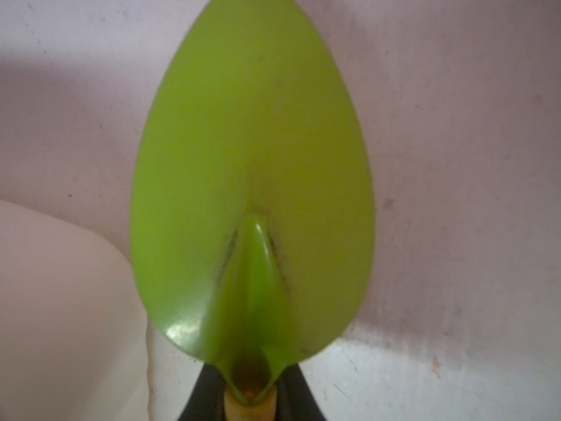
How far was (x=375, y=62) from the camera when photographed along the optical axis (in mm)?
77

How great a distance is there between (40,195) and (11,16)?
8.0cm

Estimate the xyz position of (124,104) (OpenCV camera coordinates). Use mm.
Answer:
(-67, -42, 92)

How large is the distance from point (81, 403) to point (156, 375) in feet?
0.228

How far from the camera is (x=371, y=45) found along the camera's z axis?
7.6 cm

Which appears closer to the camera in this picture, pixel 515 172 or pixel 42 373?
pixel 42 373

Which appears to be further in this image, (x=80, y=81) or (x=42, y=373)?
(x=80, y=81)

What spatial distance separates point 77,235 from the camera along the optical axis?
92 millimetres

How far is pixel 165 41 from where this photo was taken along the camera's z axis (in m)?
0.083

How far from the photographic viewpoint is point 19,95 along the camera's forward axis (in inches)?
3.99

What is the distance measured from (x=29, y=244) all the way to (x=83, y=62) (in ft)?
0.244

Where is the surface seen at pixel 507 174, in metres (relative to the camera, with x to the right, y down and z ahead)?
(0.066, -0.010, 0.080)

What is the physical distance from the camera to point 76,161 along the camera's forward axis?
0.104 metres

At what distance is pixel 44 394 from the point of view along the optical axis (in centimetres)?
5.7

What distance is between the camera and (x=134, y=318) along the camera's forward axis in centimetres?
10.1

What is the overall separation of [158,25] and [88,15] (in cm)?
3.5
